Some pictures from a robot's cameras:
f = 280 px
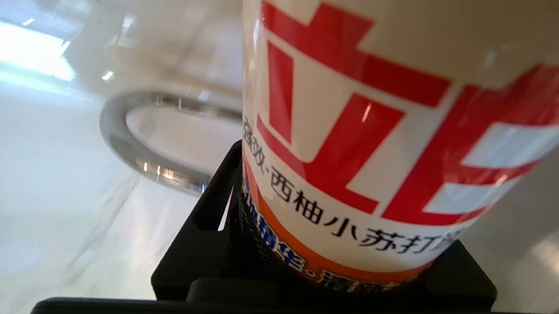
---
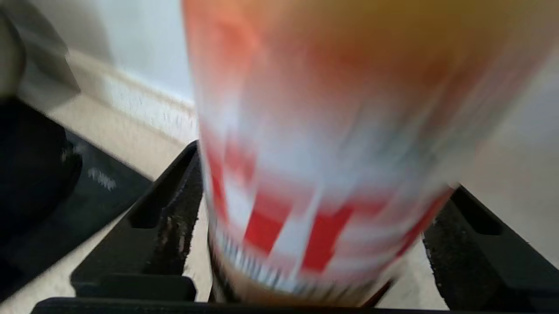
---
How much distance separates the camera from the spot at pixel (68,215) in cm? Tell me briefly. 20.5 centimetres from the camera.
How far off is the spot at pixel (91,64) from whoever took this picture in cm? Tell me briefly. The depth is 30.4 centimetres.
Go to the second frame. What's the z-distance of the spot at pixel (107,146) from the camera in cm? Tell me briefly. Its depth is about 26.7 centimetres.
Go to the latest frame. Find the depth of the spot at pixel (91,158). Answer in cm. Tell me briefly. Around 24.8 centimetres.
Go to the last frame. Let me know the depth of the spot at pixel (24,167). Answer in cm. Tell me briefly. That's 23.5 centimetres.
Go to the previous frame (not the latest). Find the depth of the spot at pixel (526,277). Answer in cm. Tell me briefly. 42.4 centimetres or so.
